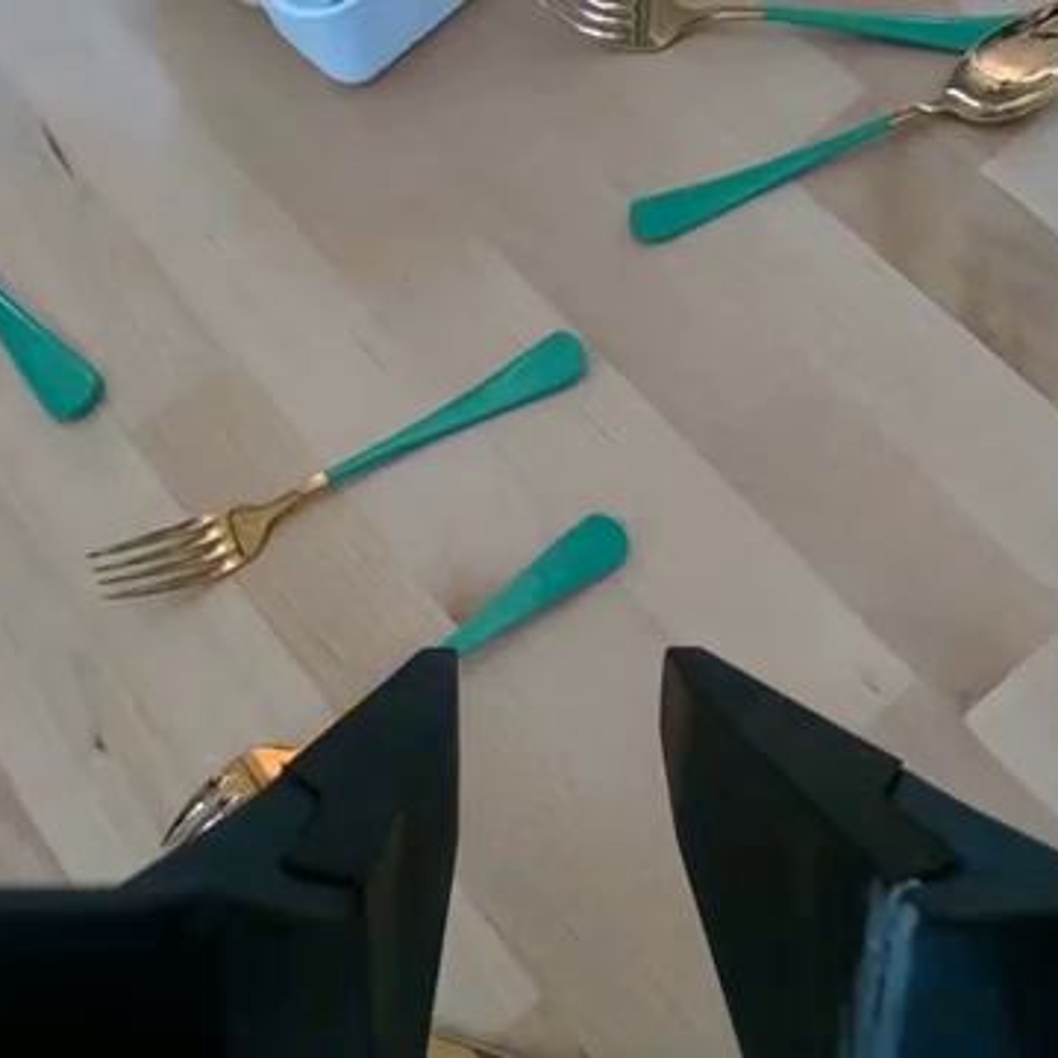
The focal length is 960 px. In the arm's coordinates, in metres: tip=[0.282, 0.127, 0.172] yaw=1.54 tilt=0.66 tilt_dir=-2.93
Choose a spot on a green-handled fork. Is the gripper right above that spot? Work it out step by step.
Green-handled fork: at (530, 583)
Spot straight below the gripper: (631, 755)
Gap right in the picture ≈ -0.030 m
Gap up in the picture ≈ 0.054 m
Picture right, in the arm's axes = (cos(yaw), sin(yaw)) = (cos(1.54), sin(1.54)) = (0.031, 1.000)
Picture up, in the arm's axes = (-sin(yaw), cos(yaw)) = (-1.000, 0.031)
Move = gap right × picture right + gap up × picture up = -0.030 × (0.031, 1.000) + 0.054 × (-1.000, 0.031) = (-0.055, -0.028) m
Goal = tip + move = (0.282, 0.127) + (-0.055, -0.028) = (0.227, 0.099) m
Length of the move = √((-0.055)² + (-0.028)²) = 0.062 m
Lined up (within 0.02 m)? 0.062 ≥ 0.02, so no
